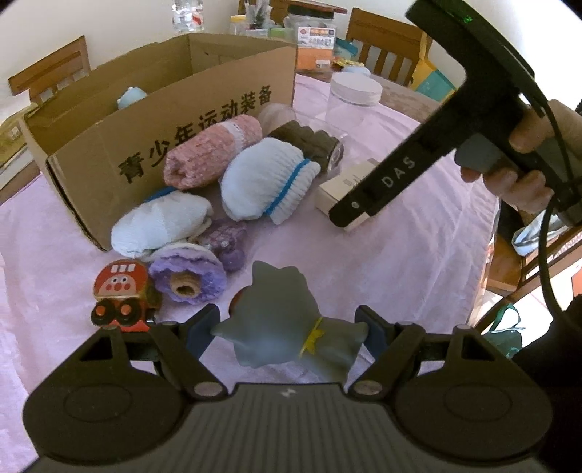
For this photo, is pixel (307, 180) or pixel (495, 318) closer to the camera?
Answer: Pixel (307, 180).
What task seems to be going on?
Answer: Picking up small items from a table
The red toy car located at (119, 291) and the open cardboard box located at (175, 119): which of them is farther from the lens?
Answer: The open cardboard box.
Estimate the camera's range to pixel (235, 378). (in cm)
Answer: Looks like 15.4 cm.
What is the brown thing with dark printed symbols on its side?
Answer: A cardboard box
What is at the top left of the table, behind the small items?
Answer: It is an open cardboard box.
